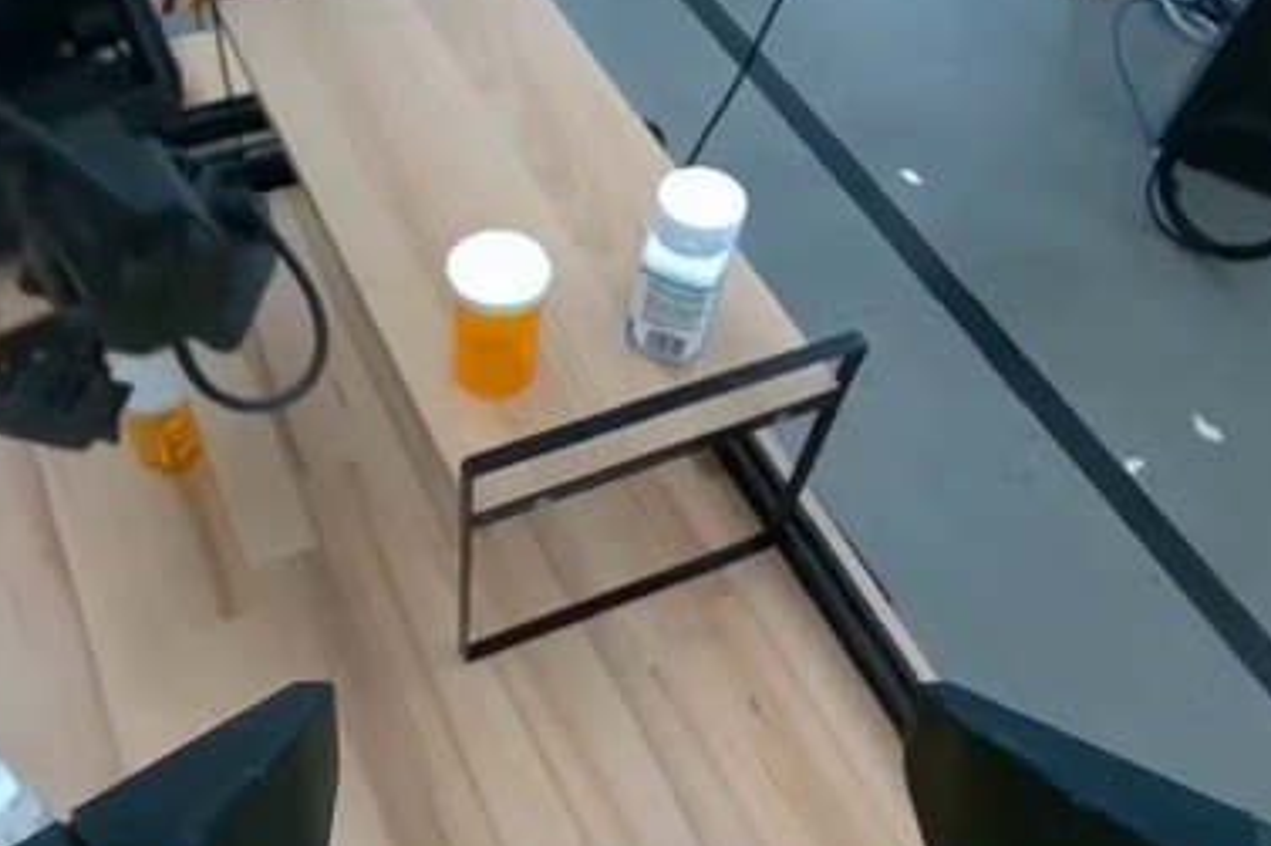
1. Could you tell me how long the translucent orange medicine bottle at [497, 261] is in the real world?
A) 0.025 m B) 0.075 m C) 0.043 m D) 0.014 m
B) 0.075 m
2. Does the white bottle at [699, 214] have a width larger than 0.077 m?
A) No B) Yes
A) No
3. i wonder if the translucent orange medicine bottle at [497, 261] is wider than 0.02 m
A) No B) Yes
B) Yes
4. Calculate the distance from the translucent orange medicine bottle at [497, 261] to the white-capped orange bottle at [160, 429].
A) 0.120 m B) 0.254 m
B) 0.254 m
